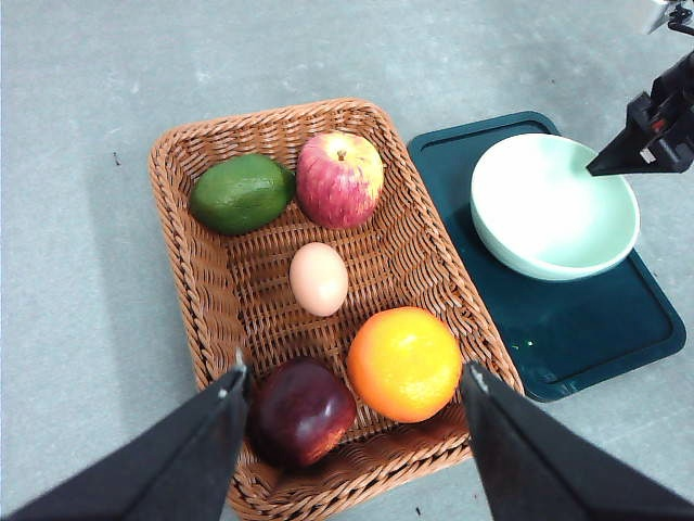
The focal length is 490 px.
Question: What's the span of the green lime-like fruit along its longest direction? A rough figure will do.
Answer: 84 millimetres

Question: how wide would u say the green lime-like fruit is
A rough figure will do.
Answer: 55 millimetres

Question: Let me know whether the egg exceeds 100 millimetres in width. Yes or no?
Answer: No

